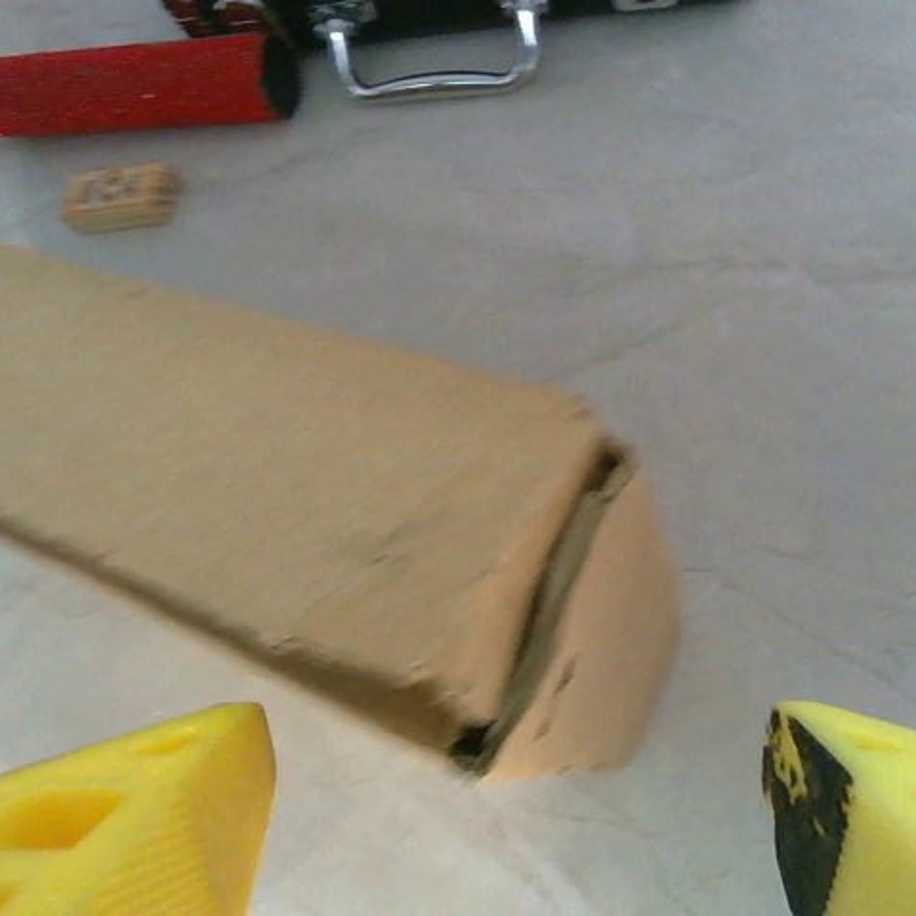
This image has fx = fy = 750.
<question>Look at the box at pixel (x=247, y=497). Is the small tan block at pixel (x=119, y=193) farther from the camera than that, or closer?</question>
<answer>farther</answer>
<question>Name the horizontal side of the box at pixel (x=247, y=497), as seen in the picture, where the gripper is.</question>
<answer>right</answer>
<question>Which direction in the image, down or up, should the box at pixel (x=247, y=497) be moved toward the small tan block at pixel (x=119, y=193)?</question>
<answer>up</answer>
<question>Which way — right or left — should the gripper move to back off from the small tan block at pixel (x=119, y=193)?</question>
<answer>right</answer>
